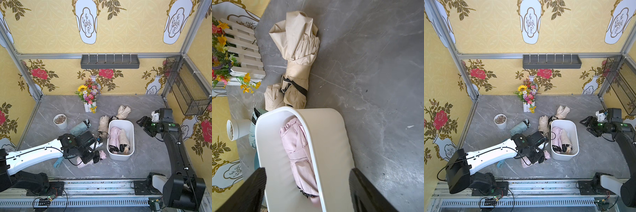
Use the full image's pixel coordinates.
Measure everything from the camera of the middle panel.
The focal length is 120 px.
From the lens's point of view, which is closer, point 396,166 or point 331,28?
point 396,166

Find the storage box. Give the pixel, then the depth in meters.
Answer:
(330, 137), 0.203 meters

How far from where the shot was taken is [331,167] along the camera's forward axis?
0.596ft

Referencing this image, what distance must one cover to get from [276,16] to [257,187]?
1.534 ft

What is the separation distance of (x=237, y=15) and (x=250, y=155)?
608 millimetres

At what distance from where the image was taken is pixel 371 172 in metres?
0.253

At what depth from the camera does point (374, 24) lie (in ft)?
0.752

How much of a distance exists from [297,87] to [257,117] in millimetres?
232

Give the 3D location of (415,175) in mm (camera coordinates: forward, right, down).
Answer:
(213, 157, 105)

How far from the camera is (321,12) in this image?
0.952 feet

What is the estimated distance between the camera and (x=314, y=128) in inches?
6.85

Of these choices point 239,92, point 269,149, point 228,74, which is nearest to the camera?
point 269,149

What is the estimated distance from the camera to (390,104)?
22.5 cm

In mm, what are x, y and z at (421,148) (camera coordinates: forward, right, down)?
(206, 160, 62)

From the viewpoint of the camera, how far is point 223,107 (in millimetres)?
776

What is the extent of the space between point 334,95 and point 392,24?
0.153 meters

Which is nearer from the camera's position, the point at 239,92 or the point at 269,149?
the point at 269,149

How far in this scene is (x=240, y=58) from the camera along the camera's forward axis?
0.389 meters
